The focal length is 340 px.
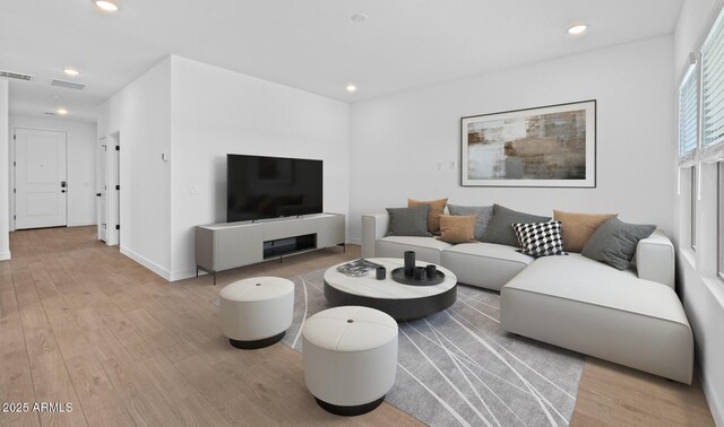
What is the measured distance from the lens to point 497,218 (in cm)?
401

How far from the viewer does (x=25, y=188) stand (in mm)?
7434

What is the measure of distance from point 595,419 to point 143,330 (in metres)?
2.99

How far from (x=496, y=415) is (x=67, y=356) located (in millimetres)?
2660

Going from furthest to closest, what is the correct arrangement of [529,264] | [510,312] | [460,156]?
[460,156], [529,264], [510,312]

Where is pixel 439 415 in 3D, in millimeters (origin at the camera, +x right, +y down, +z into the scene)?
(382, 995, 1676)

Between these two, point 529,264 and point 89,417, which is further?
point 529,264

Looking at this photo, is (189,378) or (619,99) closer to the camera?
(189,378)

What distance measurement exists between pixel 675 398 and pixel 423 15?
3.12 m

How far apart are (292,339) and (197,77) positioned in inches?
129

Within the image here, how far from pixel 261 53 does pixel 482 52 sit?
8.01 ft

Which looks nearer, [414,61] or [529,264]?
[529,264]

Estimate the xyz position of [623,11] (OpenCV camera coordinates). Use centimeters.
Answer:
(221, -170, 287)

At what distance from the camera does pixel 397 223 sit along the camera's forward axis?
4.61 m

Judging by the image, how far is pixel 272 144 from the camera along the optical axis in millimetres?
4875

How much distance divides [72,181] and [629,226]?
10.5m

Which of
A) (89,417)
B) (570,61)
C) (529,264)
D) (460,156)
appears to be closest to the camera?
(89,417)

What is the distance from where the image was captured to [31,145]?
7441 millimetres

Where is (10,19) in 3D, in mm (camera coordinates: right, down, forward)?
(-3124, -1725, 3023)

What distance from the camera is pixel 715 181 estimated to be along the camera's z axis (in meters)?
1.98

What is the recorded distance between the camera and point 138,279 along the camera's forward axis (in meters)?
3.95

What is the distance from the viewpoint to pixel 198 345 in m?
2.39

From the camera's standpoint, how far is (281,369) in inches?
81.8
